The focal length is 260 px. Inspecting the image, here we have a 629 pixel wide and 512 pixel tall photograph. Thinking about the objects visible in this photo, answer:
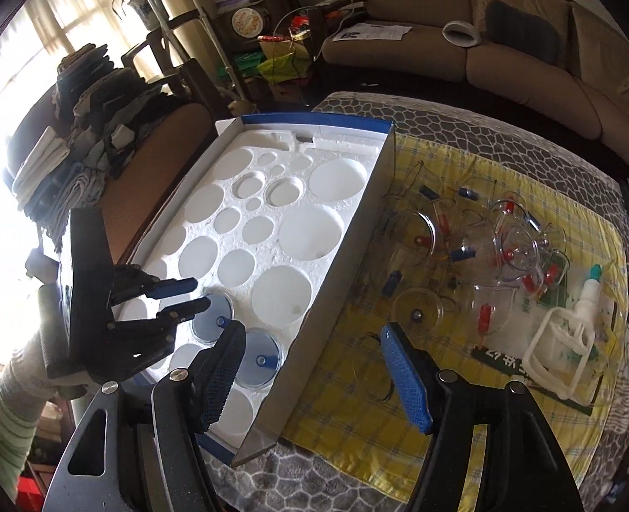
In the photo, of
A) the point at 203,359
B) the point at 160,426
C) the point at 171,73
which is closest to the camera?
the point at 160,426

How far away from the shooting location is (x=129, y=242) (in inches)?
20.67

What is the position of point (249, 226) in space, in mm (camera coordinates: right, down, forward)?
(-72, -32, 274)

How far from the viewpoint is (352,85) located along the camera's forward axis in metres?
0.95

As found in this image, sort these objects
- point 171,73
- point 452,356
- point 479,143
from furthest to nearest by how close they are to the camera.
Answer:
1. point 171,73
2. point 479,143
3. point 452,356

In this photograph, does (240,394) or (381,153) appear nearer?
(240,394)

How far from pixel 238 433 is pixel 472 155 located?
0.51 meters

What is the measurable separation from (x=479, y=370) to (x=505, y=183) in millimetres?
300

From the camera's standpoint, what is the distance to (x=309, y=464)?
21.4 centimetres

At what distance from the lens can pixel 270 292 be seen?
23.4 centimetres

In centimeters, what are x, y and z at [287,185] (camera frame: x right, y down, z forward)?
(-3.2, -8.4, 29.6)

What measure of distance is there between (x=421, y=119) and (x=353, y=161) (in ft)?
0.86

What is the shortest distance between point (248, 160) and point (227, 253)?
14.7 cm

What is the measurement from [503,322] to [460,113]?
44.1cm

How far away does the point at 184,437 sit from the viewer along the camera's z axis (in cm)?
4.9

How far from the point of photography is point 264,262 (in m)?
0.25

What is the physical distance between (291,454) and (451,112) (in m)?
0.66

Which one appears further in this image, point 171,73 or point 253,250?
point 171,73

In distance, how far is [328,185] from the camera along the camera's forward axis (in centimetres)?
28.5

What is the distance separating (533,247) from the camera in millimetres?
259

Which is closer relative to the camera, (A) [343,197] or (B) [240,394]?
(B) [240,394]

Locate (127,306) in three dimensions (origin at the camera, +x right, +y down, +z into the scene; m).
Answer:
(-0.233, 0.063, 0.250)

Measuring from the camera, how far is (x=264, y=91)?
1.23 m
